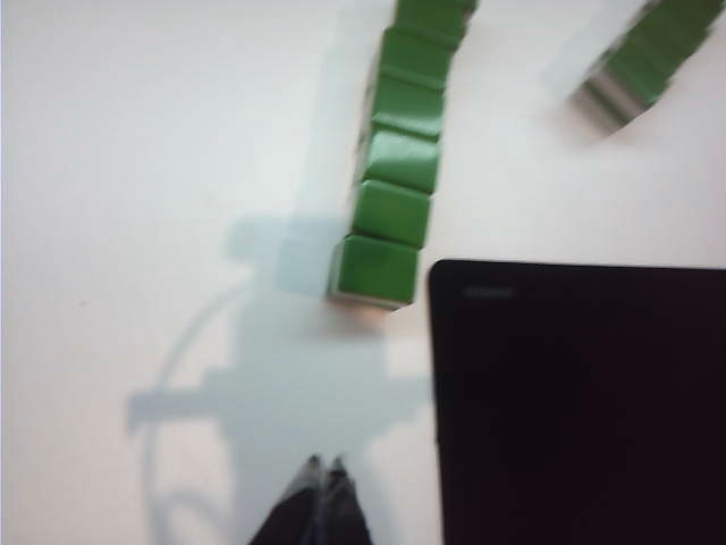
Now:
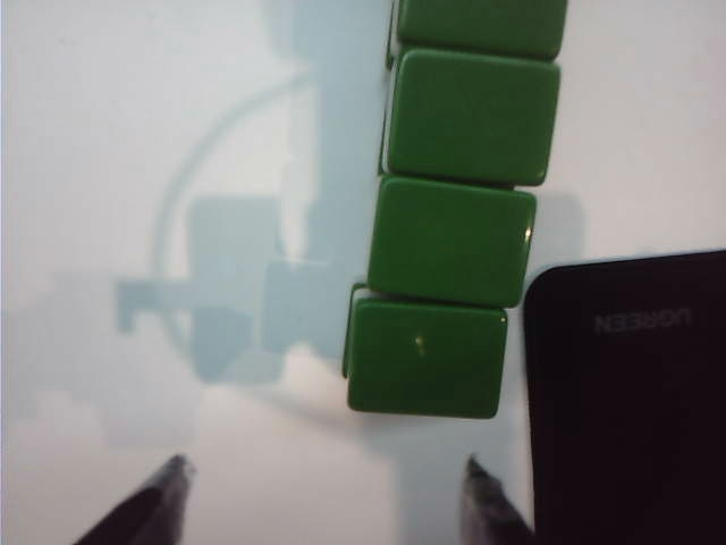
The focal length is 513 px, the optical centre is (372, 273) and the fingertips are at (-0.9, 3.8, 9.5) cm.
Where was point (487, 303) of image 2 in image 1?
[408, 243]
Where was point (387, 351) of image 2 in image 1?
[359, 260]
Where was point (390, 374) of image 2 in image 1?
[360, 272]
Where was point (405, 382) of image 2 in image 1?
[367, 277]
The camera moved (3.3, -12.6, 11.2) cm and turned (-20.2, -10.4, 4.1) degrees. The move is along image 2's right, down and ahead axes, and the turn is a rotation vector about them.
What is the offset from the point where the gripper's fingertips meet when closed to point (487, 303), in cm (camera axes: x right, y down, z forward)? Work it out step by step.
Same point in image 1: (408, 243)
Lens distortion: small
With the camera's turn undone = (408, 243) rotated by (20.2, 10.4, -4.1) degrees = (503, 38)
Disparity in y = 38 - 303 = -265 px
Pixels from centre = 38 - 273 = -235 px
Depth = (focal length · move down - pixels from centre · move ahead) / disparity = (513 · (-12.6) - (-235) · 11.2) / (-265) = (-6463.8 - (-2632)) / (-265) = -3831.8 / (-265) = 14.5 cm
Right of the camera = (x - centre x) · depth / focal length = (487 - 372) · 14.5 / 513 = 3.3 cm
Down from the camera = (y - centre y) · depth / focal length = (303 - 273) · 14.5 / 513 = 0.8 cm
From the fingertips = (right, down, depth) - fingertips = (3.3, 0.8, 14.5) - (-0.9, 3.8, 9.5) = (4.2, -3.0, 5.0) cm
Is that point where the fingertips would close? no
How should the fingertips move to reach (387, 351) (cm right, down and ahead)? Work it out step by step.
Same point in image 1: (359, 260)
Lens distortion: small
With the camera's turn undone = (359, 260) rotated by (20.2, 10.4, -4.1) degrees = (448, 65)
Disparity in y = 65 - 351 = -286 px
Pixels from centre = 65 - 273 = -208 px
Depth = (focal length · move down - pixels from centre · move ahead) / disparity = (513 · (-12.6) - (-208) · 11.2) / (-286) = (-6463.8 - (-2329.6)) / (-286) = -4134.2 / (-286) = 14.5 cm
Right of the camera = (x - centre x) · depth / focal length = (387 - 372) · 14.5 / 513 = 0.4 cm
Down from the camera = (y - centre y) · depth / focal length = (351 - 273) · 14.5 / 513 = 2.2 cm
From the fingertips = (right, down, depth) - fingertips = (0.4, 2.2, 14.5) - (-0.9, 3.8, 9.5) = (1.3, -1.6, 5.0) cm
Is that point where the fingertips would close? no
